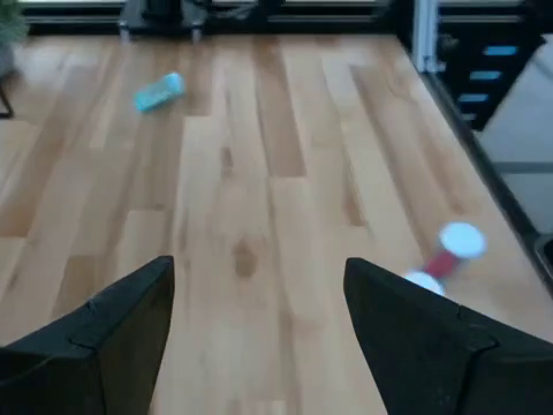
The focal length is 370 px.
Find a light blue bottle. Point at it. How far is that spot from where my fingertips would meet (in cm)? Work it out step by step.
Where the fingertips would meet: pixel (267, 276), depth ≈ 11.0 cm
Light blue bottle: pixel (165, 90), depth ≈ 46.0 cm
Ahead = object depth − fingertip depth = 46.0 − 11.0 = 35.0 cm
Right of the fingertips ≈ -9.4 cm
Down from the fingertips ≈ -16.8 cm
Distance = √(ahead² + right² + down²) = √(35.0² + (-9.4)² + (-16.8)²) = 39.9 cm
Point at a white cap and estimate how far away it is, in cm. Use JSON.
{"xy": [462, 238], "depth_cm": 26.5}
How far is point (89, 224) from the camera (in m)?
0.346
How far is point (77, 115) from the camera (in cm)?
44.9
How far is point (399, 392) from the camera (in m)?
0.080
